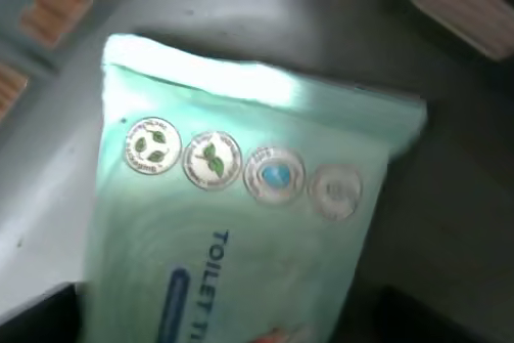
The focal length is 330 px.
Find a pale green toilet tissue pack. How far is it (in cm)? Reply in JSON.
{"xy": [249, 147], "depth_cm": 8.8}
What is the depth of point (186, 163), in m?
0.089
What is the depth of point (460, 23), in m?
0.088
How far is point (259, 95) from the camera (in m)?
0.090
